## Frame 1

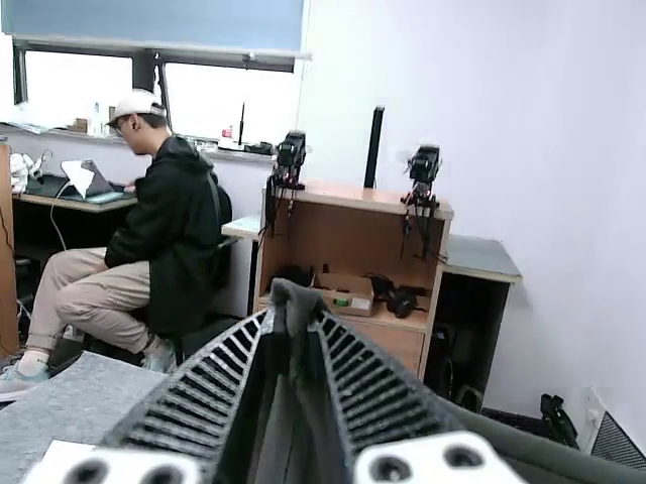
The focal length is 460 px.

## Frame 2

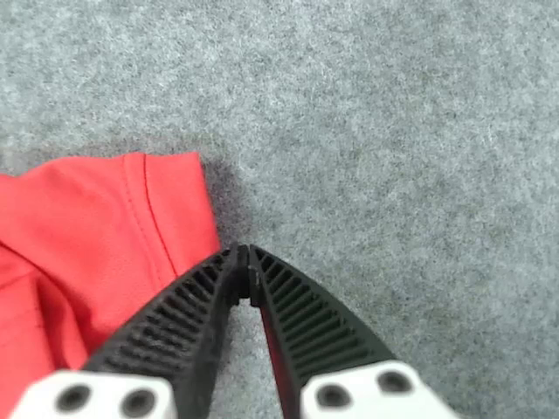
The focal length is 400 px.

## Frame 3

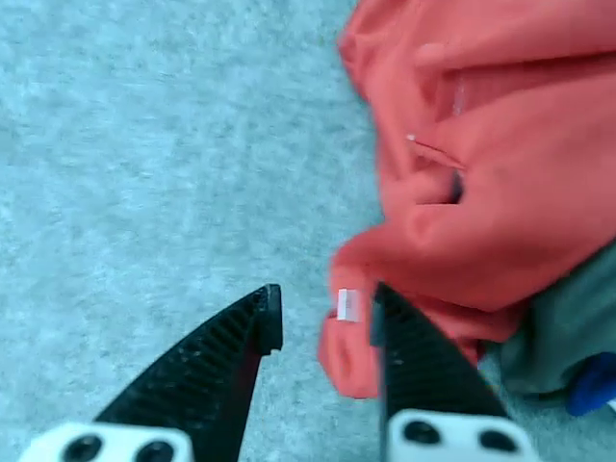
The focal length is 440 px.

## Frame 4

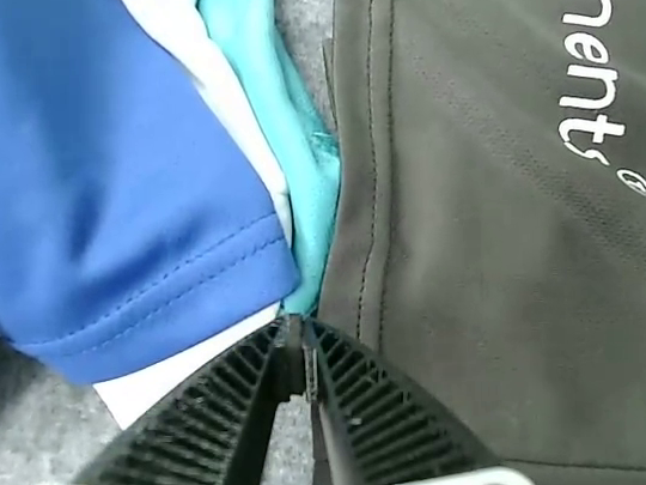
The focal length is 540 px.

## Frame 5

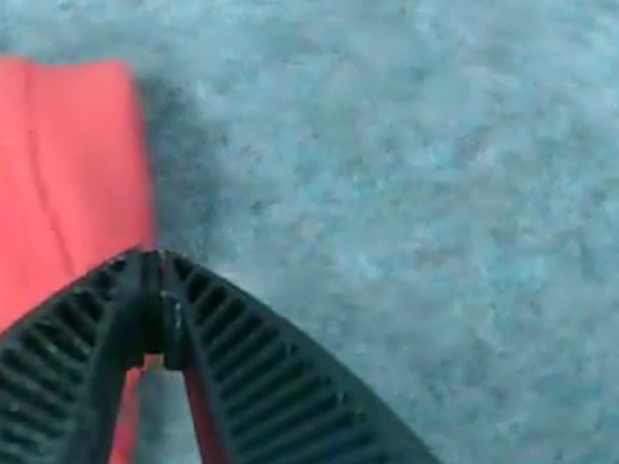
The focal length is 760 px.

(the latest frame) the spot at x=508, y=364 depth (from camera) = 0.17 metres
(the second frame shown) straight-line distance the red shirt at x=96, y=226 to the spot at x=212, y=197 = 0.04 metres
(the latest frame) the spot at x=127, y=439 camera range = 0.15 metres
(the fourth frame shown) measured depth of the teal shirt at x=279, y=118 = 0.13 metres
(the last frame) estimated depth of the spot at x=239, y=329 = 0.11 metres
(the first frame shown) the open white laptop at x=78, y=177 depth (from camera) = 2.24 metres
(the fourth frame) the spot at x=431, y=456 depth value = 0.08 metres
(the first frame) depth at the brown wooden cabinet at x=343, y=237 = 1.55 metres
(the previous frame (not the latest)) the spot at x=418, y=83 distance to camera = 0.15 metres
